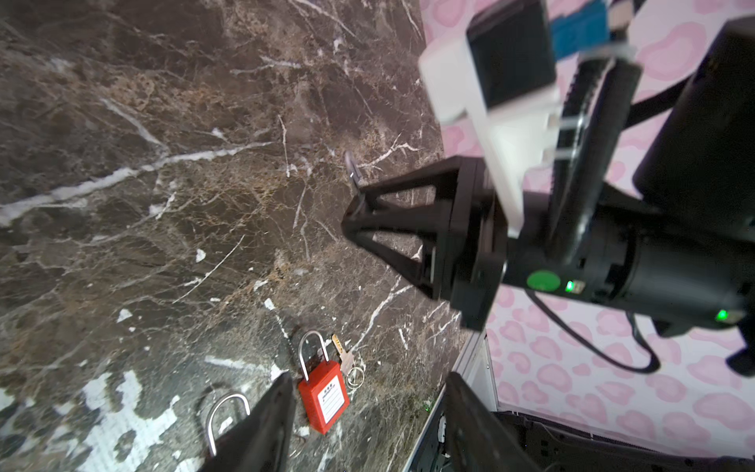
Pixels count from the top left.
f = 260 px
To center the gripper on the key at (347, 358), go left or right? left
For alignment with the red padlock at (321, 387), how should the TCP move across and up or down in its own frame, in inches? 1.6 inches left, then 5.6 inches down
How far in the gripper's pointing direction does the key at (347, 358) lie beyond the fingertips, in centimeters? 14.9 centimeters
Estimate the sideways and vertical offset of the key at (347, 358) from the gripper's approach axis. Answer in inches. 0.8 inches left, then 6.4 inches down
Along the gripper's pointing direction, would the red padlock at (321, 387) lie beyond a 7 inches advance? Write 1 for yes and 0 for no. 0
